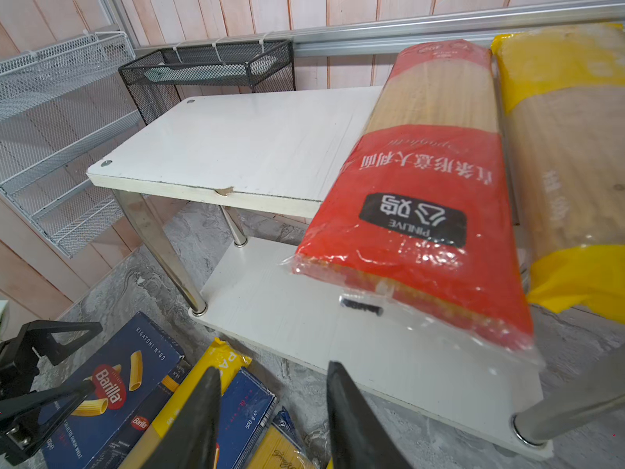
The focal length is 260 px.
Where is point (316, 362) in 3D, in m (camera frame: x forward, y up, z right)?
(0.385, -0.172, 0.002)

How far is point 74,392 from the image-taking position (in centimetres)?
24.3

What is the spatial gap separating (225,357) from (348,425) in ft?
1.347

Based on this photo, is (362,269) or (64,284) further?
(64,284)

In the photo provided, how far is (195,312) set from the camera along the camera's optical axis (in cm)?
44.1

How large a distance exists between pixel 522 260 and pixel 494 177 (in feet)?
0.128

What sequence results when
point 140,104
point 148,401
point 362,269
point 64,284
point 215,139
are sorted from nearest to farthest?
point 362,269
point 215,139
point 148,401
point 140,104
point 64,284

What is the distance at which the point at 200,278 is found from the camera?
578 mm

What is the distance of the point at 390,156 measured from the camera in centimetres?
15.4

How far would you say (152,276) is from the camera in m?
0.591

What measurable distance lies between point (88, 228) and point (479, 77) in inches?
26.44

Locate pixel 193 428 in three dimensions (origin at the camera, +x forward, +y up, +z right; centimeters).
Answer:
(6.2, -4.6, -3.0)

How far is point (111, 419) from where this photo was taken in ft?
1.092

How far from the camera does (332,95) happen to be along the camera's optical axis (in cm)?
30.4

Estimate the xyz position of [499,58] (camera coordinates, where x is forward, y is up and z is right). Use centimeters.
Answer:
(26.9, 15.1, 16.7)

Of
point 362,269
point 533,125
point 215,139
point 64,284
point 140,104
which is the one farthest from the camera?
point 64,284

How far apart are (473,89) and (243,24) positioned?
0.433 m

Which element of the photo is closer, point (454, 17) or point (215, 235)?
point (454, 17)

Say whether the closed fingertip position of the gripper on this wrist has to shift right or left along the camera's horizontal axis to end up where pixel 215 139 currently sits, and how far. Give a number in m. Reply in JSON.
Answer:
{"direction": "left", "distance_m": 0.087}

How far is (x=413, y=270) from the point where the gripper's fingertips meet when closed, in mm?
70

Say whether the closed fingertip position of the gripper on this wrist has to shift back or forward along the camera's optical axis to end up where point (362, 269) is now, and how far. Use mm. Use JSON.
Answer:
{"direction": "forward", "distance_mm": 25}

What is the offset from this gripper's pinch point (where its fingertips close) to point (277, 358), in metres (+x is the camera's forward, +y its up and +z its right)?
(0.359, -0.153, -0.047)

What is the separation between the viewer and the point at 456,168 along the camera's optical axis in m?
0.143

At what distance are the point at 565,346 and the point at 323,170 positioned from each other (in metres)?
0.486

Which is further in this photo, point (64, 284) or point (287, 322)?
point (64, 284)

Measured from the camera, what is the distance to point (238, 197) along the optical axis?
0.195 meters
